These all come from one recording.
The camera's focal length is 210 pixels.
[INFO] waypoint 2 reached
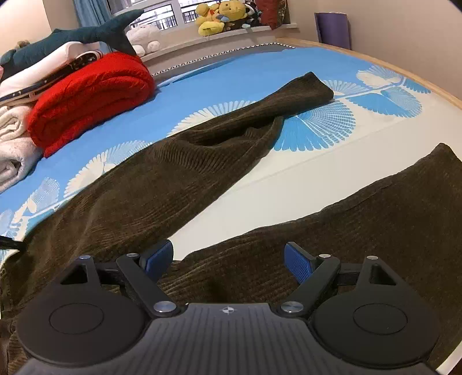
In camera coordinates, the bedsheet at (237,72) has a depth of 30.2 inches.
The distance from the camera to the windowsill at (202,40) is 41.6 inches.
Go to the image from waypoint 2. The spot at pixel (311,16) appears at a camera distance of 38.4 inches.
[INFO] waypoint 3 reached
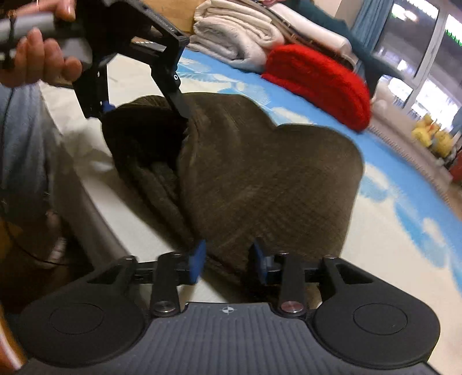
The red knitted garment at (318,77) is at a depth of 34.4 inches.
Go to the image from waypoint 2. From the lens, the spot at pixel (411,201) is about 8.7 inches away.
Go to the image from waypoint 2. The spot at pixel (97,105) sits 26.9 inches from the camera.
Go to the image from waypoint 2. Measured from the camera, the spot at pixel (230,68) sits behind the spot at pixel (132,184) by 19.2 inches.
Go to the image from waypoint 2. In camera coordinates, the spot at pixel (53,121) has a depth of 24.7 inches.
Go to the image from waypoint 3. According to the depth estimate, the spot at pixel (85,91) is 7.9 inches from the camera.
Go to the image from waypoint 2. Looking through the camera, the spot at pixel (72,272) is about 2.8 inches away.
